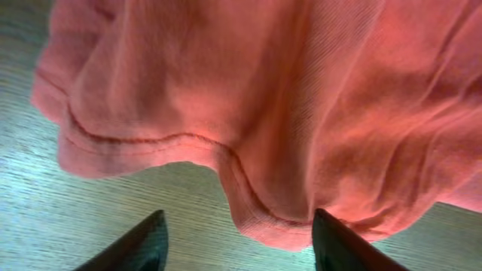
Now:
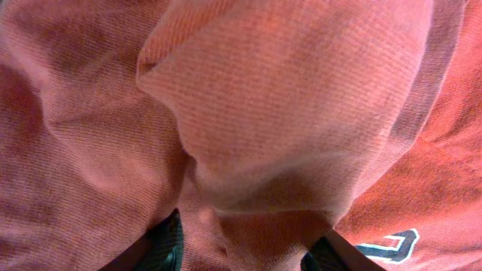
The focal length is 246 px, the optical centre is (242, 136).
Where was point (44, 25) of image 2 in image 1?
out of view
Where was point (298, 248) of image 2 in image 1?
moved
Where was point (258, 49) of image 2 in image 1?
out of view
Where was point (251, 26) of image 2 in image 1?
out of view
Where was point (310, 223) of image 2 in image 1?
on the gripper
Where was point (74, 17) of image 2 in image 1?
out of view
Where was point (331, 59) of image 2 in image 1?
out of view
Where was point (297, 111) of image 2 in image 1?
out of view
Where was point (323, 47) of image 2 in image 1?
out of view
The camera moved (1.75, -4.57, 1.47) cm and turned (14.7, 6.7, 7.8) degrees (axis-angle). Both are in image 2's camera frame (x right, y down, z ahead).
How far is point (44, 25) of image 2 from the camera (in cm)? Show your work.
Match in image 1: out of view, so can't triangulate
Depth by eye ≈ 7.8 cm
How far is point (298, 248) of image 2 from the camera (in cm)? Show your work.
Match in image 1: it moved, so can't triangulate
Depth by eye ≈ 8.0 cm
